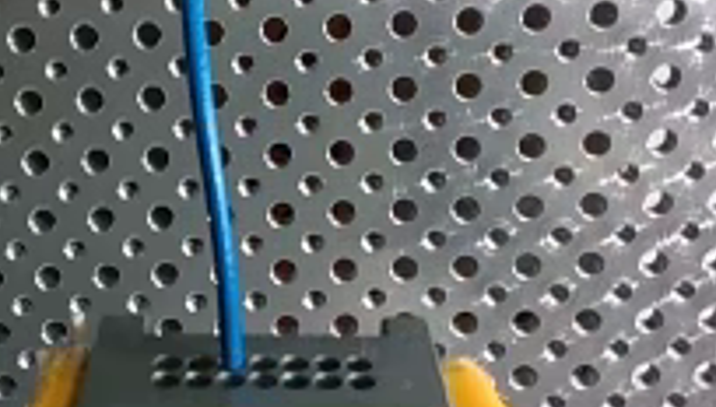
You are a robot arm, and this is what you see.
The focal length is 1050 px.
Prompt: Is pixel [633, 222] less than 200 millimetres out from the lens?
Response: no

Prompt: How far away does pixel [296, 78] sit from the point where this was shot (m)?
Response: approximately 0.33 metres

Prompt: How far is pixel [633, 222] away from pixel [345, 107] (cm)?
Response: approximately 10 centimetres

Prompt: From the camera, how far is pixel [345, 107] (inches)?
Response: approximately 13 inches

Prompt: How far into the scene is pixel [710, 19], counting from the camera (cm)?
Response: approximately 34 centimetres

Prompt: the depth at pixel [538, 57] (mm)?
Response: approximately 336 millimetres

